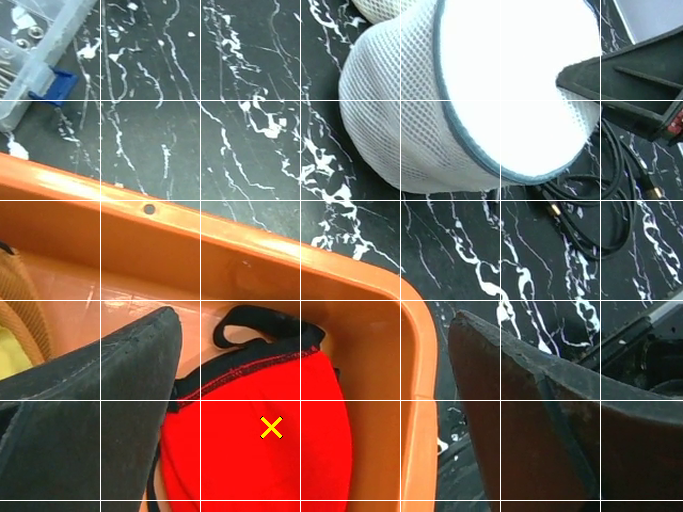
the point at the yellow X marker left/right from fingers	Left 30 mm.
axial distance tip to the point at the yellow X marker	30 mm.
